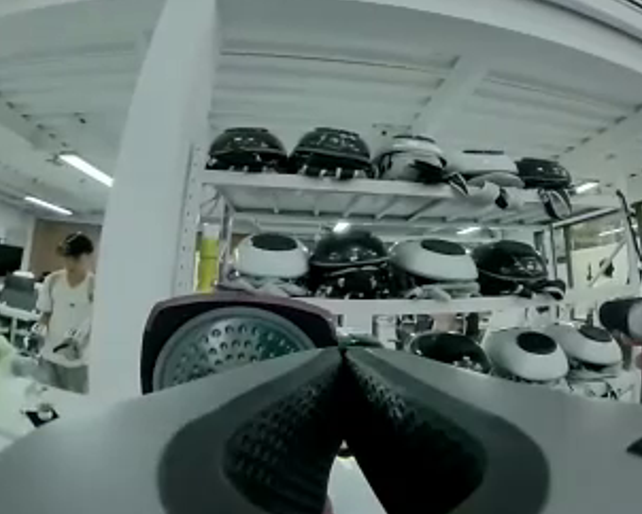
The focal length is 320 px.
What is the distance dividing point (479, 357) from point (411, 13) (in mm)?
1511

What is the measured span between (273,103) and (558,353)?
98.42 inches

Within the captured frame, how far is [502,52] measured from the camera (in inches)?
52.01

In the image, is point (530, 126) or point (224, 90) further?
point (530, 126)

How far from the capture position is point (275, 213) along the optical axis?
5.529ft

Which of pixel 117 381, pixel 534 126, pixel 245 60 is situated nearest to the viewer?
pixel 117 381

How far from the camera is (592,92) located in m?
1.841

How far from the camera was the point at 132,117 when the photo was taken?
3.182 ft

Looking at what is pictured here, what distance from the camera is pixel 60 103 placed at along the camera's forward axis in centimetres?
227.0

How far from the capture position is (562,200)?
1140 millimetres

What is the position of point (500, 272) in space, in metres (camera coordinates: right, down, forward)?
(0.725, 0.084, 1.214)

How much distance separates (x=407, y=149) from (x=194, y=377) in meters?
1.070

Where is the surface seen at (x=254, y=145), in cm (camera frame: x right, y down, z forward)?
(-24.5, -39.6, 109.6)

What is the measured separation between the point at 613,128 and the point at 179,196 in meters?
3.712

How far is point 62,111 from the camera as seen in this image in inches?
94.88

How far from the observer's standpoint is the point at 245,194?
51.55 inches

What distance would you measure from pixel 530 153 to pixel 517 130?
0.680 metres

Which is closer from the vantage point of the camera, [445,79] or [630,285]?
[630,285]

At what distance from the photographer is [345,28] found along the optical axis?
50.02 inches

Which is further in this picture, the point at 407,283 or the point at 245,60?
the point at 245,60

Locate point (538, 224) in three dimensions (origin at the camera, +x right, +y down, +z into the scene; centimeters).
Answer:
(138.9, -16.8, 180.8)

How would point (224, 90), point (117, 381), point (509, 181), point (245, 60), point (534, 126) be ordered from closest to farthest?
point (117, 381)
point (509, 181)
point (245, 60)
point (224, 90)
point (534, 126)

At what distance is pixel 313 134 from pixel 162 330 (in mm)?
931
